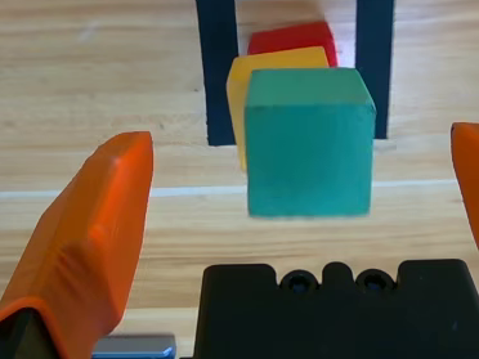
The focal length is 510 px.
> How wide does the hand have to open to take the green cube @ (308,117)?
3.9 cm
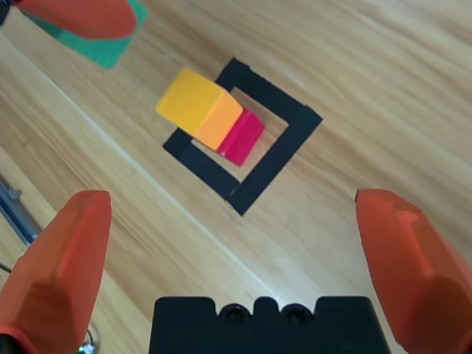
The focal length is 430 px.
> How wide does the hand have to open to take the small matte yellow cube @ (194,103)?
5.2 cm
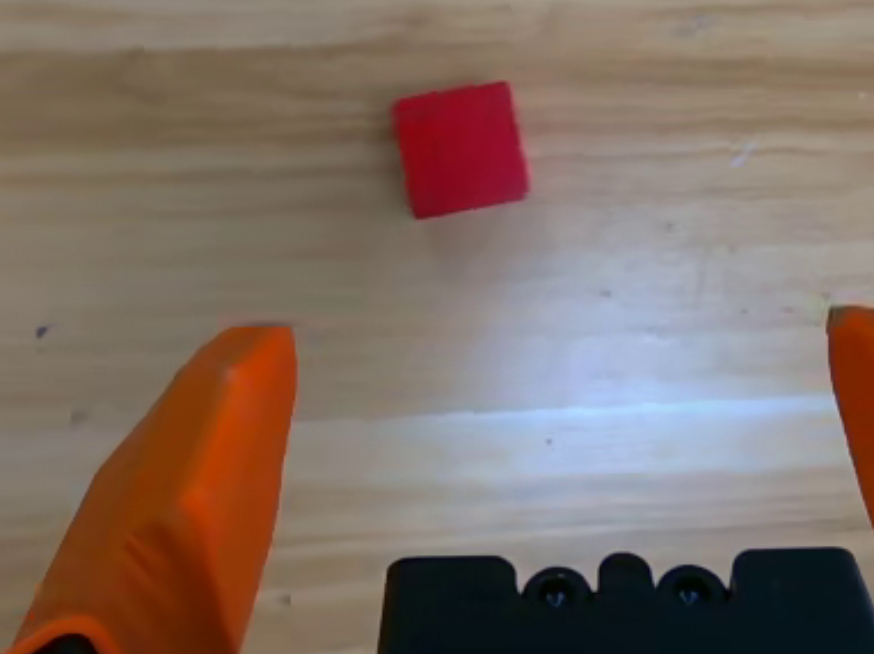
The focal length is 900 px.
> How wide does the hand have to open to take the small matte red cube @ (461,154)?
3.9 cm
